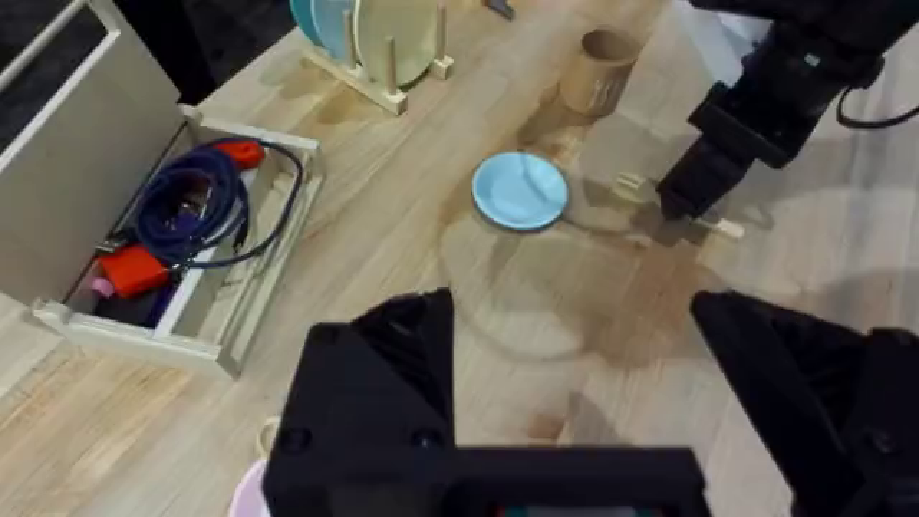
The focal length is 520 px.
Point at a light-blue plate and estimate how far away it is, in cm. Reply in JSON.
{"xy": [519, 181], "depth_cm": 44.8}
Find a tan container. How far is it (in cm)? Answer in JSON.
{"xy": [595, 79], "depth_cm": 46.3}
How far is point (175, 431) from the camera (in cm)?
33.0
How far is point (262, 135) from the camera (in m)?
0.404
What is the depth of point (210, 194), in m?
0.360
